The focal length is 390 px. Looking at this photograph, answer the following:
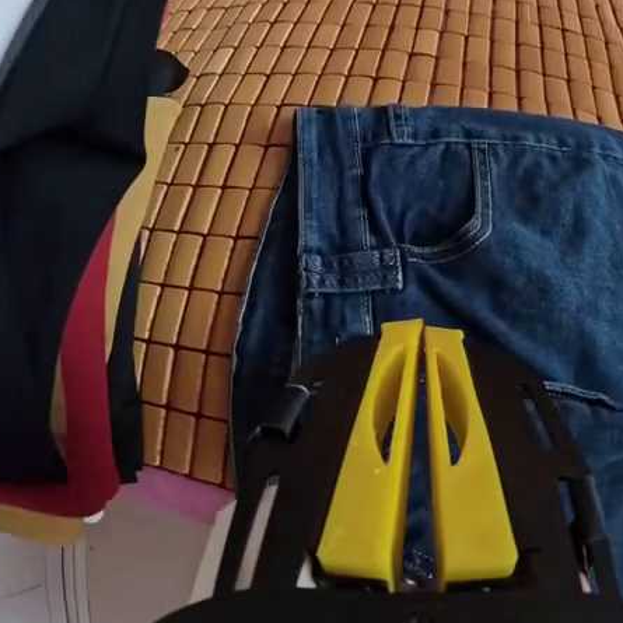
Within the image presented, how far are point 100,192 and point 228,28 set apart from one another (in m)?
0.337

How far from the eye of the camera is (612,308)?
208mm

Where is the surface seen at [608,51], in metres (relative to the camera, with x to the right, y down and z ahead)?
(0.292, -0.291, 0.284)

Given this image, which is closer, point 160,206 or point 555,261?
point 555,261

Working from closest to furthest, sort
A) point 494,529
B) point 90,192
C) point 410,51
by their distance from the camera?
point 494,529
point 90,192
point 410,51

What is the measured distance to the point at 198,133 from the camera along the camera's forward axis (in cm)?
34.0

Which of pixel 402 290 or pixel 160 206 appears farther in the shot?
pixel 160 206

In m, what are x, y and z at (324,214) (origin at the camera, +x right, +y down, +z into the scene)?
(0.007, -0.067, 0.273)

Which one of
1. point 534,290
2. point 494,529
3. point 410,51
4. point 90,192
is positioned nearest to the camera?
point 494,529

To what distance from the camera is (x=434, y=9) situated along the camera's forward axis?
338 millimetres

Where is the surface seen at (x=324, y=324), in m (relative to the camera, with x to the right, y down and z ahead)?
(0.008, 0.008, 0.256)

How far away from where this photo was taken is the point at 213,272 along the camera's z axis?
0.968ft

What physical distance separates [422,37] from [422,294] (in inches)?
10.85

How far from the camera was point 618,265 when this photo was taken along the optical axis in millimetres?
214

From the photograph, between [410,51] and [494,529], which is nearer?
[494,529]

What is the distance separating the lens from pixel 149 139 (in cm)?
24.8

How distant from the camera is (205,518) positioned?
268 mm

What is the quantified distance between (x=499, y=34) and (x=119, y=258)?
396mm

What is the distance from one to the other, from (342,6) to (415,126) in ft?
0.733

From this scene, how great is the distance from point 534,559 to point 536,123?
12.14 inches

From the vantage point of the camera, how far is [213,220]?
0.309 m

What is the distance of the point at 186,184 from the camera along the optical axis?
0.327 meters
